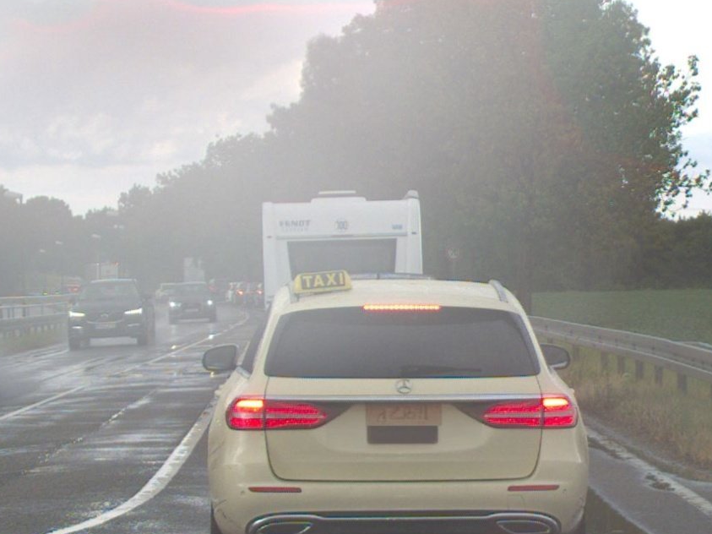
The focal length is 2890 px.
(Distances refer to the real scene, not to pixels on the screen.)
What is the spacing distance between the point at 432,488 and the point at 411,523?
0.60ft

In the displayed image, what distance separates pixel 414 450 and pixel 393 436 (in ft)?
0.51

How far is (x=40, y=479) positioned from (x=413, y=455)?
9.04 meters

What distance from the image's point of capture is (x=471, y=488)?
43.0ft

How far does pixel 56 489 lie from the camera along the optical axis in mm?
20667

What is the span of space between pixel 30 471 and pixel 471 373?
1032 cm

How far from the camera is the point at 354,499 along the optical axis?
13051 mm

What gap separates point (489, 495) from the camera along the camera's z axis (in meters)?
13.1

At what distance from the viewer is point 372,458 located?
13.1 meters

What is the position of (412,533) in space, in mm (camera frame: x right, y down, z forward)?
(255, 1193, 13044)

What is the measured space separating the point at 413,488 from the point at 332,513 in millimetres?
383

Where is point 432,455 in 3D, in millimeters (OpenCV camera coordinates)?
(347, 850, 13100)

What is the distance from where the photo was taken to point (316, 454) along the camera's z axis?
13.1 metres

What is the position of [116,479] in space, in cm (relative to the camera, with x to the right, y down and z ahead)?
(-178, 157, 2153)

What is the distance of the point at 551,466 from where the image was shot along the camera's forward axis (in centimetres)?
1316

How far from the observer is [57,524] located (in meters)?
17.6

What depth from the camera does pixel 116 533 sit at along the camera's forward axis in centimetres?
1702
